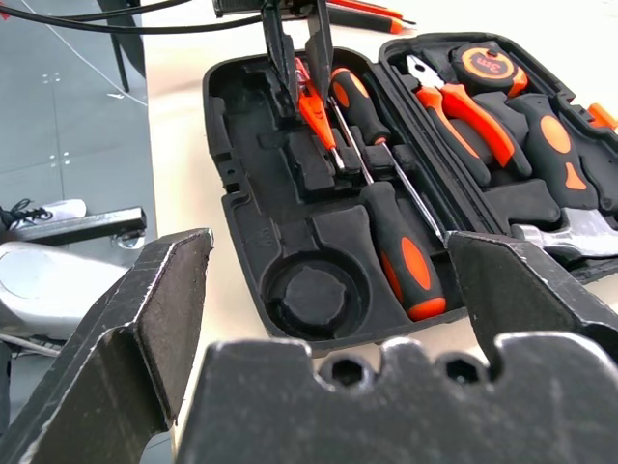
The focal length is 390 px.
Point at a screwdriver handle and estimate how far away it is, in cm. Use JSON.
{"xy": [408, 268], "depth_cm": 21.1}
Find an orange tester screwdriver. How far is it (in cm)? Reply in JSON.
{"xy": [312, 108], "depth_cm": 26.8}
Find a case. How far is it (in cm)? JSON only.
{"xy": [296, 219], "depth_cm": 24.6}
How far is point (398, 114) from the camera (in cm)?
28.2
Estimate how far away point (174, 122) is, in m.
0.30
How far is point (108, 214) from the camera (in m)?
0.97
